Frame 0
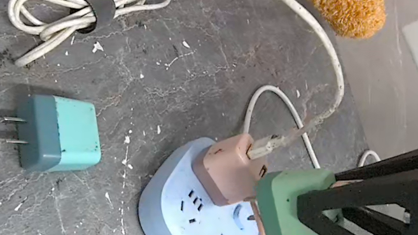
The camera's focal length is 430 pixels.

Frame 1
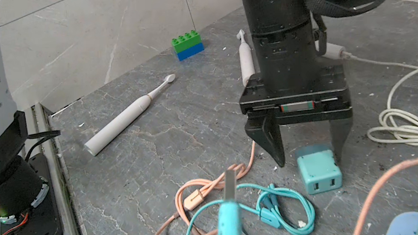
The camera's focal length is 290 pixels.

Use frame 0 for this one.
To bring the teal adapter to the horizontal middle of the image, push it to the right.
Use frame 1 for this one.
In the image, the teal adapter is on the right.
